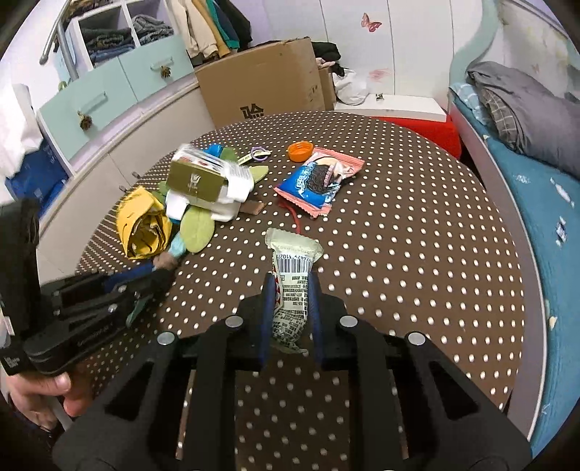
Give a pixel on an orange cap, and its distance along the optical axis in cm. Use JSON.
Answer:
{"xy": [300, 150], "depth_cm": 25.1}

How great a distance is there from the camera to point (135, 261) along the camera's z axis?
209 mm

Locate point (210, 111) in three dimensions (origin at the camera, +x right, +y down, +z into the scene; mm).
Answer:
(-372, -512, 884)

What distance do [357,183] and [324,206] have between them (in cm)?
4.5

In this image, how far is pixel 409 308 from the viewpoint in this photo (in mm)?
121

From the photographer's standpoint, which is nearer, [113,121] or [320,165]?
[320,165]

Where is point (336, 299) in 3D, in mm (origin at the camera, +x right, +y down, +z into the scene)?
(20, 34, 94)

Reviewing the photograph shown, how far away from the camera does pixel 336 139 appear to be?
0.273m

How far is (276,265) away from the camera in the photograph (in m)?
0.121

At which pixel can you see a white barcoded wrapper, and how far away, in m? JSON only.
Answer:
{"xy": [293, 276], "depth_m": 0.117}

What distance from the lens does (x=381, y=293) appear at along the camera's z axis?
0.134m

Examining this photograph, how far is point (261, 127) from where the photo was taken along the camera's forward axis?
13.98 inches

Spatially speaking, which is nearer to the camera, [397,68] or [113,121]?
[113,121]

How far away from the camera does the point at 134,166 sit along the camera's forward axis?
0.618 meters

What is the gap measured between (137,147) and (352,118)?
28.01 inches

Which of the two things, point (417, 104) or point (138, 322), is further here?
point (417, 104)

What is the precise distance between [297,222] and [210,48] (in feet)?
3.658

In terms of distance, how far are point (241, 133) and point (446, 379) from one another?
1.318 feet

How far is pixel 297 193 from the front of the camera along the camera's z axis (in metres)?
0.192

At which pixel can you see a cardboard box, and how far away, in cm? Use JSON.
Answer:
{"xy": [261, 83], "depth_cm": 73.3}

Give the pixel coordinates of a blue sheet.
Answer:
[537,203]

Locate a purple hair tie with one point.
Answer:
(259, 152)
